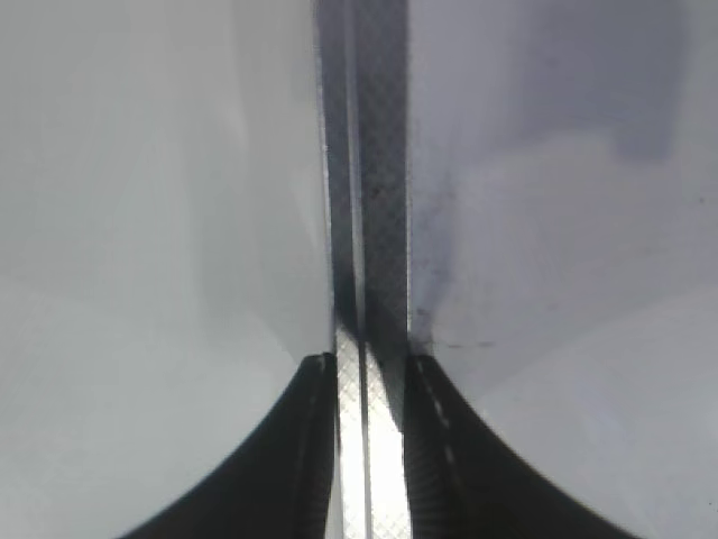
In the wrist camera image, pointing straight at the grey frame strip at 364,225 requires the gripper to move up.
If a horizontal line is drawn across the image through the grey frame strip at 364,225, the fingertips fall below it.
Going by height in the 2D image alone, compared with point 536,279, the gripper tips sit lower.
